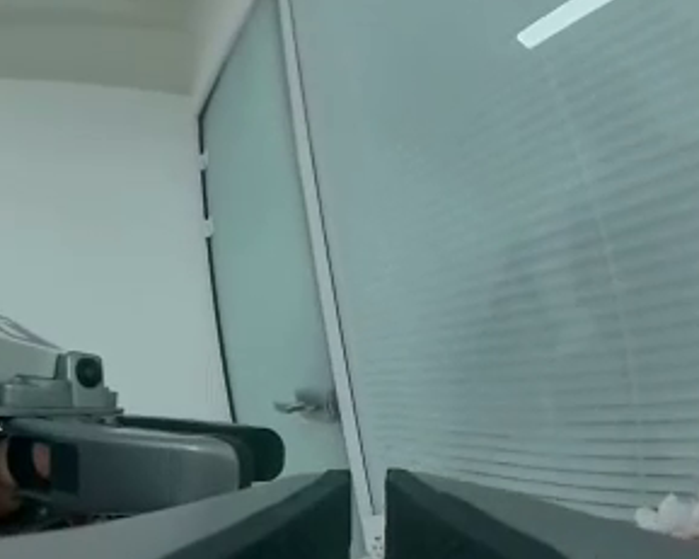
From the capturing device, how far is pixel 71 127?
133.7 centimetres

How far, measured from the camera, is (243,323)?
1.28m

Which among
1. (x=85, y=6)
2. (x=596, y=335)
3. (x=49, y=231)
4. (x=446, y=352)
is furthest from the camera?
(x=85, y=6)

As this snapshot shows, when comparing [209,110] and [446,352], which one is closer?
[446,352]

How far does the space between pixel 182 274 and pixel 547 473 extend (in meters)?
1.50

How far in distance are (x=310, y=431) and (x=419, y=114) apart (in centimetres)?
80.0

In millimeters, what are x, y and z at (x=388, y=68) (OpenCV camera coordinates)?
(69, -392, 624)

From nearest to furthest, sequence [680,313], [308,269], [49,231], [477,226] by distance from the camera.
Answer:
[680,313], [477,226], [308,269], [49,231]

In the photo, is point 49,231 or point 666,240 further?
point 49,231

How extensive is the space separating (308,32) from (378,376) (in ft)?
2.79

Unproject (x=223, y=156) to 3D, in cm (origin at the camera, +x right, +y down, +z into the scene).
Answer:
(-49.6, -48.4, 136.6)

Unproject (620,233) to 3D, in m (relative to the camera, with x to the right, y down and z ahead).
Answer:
(0.304, -0.053, 0.351)

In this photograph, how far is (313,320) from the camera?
2.853ft

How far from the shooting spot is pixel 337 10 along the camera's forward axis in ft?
2.41

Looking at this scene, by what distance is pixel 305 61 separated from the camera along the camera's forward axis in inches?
33.18

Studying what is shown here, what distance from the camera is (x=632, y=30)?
304 millimetres

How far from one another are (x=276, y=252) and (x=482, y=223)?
2.114ft

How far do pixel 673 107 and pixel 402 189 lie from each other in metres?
0.42

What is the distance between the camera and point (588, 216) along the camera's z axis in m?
0.38

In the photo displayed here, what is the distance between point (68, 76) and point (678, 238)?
7.301 ft

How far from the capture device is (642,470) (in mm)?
331

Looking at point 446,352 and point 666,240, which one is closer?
point 666,240

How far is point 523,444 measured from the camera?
46.3 cm
